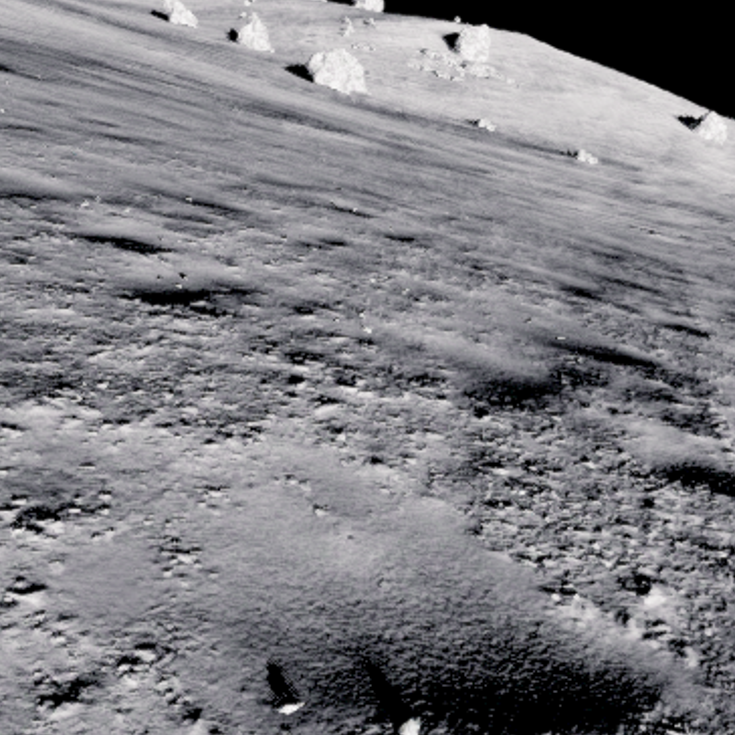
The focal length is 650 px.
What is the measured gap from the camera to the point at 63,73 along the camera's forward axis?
13934 millimetres

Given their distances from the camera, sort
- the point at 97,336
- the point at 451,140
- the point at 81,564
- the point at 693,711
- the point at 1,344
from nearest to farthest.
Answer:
the point at 81,564 < the point at 693,711 < the point at 1,344 < the point at 97,336 < the point at 451,140

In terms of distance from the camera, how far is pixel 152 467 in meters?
2.31

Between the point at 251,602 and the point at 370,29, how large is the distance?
7366 centimetres

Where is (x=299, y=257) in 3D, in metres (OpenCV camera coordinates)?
(-0.59, -0.91, 5.66)

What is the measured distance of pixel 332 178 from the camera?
34.8 feet

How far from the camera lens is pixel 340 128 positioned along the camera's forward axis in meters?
20.7

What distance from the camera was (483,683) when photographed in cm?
178

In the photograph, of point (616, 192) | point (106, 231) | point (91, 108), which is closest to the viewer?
point (106, 231)

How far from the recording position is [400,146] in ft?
68.4

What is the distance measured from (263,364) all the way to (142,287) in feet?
3.76

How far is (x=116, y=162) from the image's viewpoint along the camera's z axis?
726 centimetres

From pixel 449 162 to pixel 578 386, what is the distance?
17176 millimetres

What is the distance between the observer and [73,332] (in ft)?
10.5

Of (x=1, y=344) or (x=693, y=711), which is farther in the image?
(x=1, y=344)

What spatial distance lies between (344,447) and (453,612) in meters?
1.00

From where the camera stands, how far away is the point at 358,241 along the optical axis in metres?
6.92

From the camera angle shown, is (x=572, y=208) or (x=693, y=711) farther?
(x=572, y=208)

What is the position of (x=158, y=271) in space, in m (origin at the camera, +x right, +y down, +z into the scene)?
(-1.42, -0.63, 4.40)

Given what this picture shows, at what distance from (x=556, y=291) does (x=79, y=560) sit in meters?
6.35

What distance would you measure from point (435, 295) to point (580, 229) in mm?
9688

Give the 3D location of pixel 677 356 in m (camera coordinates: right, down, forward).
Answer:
(2.79, -0.07, 6.06)

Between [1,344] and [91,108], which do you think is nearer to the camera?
[1,344]
